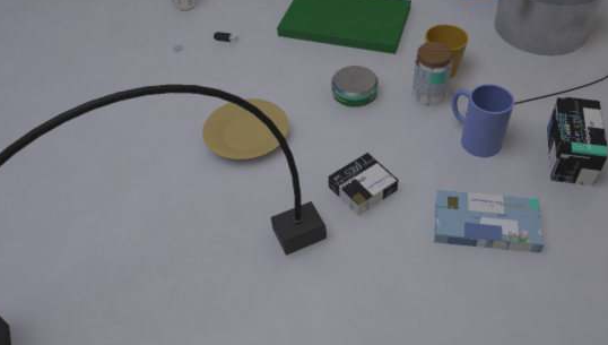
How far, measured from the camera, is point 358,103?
3.299ft

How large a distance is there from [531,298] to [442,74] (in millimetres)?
401

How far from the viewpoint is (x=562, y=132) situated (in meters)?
0.841

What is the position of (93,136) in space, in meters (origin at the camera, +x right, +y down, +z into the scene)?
(-0.361, -0.063, 1.011)

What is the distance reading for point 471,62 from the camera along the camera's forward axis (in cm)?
108.2

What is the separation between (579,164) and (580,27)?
1.155 feet

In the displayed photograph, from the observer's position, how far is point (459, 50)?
0.991 metres

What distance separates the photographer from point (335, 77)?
102.3cm

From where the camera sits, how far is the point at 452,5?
3.991 ft

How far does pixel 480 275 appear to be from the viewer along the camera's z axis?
77.7 centimetres

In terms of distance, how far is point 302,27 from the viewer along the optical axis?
3.774 feet

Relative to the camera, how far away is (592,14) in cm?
102.7

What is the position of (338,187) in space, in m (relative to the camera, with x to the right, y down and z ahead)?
(0.054, 0.022, 0.866)

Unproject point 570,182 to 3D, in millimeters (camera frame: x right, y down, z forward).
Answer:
(426, 17, 869)

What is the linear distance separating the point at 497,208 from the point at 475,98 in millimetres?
192
